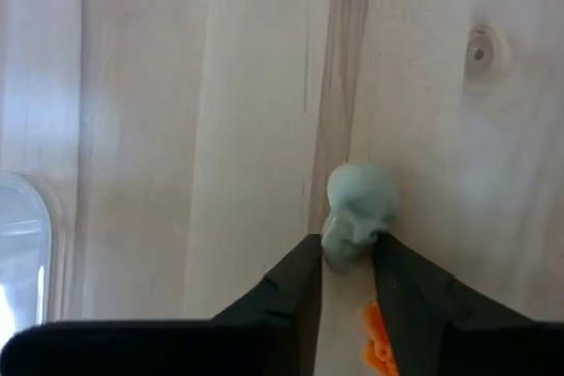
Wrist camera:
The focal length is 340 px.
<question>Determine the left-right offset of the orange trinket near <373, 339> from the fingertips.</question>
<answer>0.008 m to the right.</answer>
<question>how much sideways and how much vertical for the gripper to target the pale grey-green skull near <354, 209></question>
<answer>0.001 m to the right, then 0.016 m up.</answer>
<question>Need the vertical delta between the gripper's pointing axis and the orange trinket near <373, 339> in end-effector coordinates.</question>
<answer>0.027 m down.</answer>
